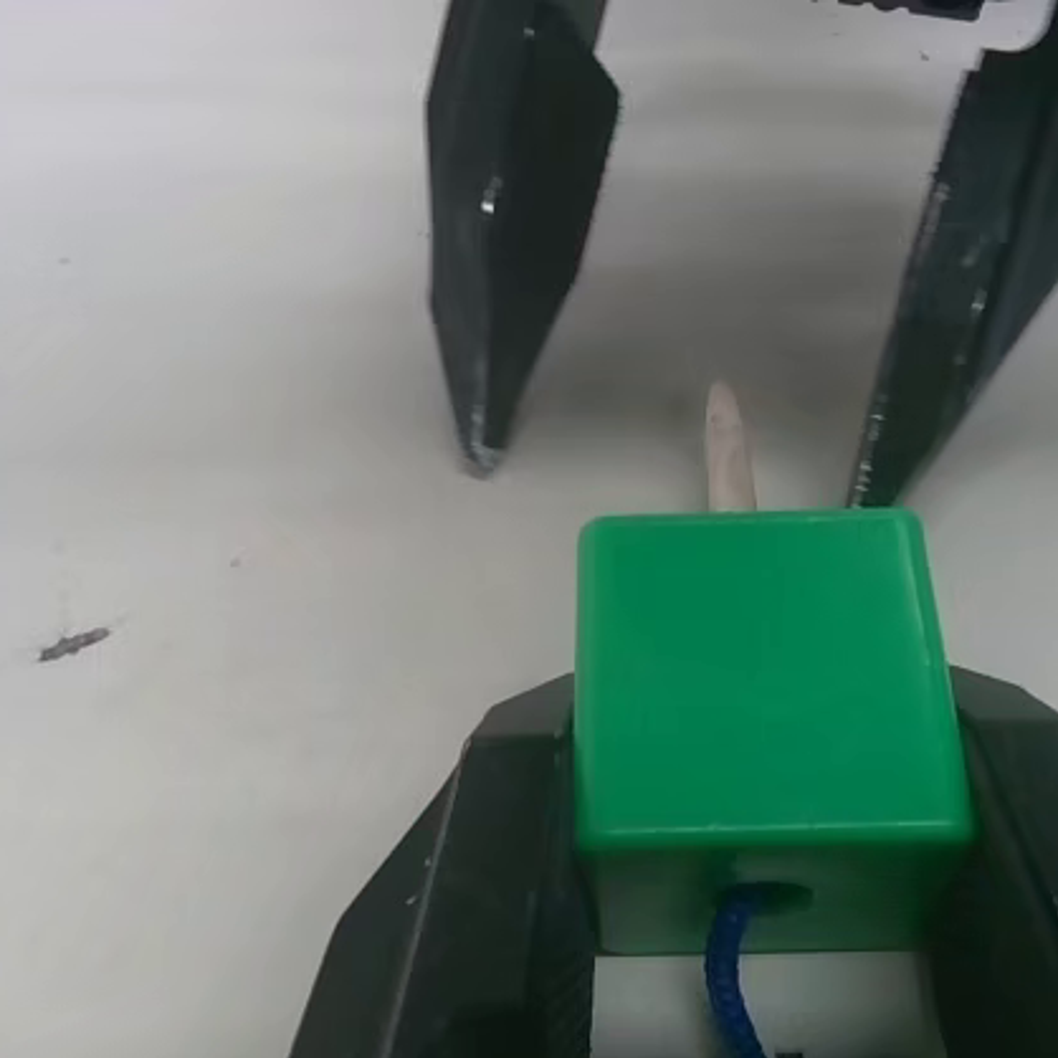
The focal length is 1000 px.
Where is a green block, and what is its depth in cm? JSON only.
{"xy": [770, 722], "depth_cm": 7.4}
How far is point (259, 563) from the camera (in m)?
0.119
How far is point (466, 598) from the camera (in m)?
0.114
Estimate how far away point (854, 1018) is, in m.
0.087
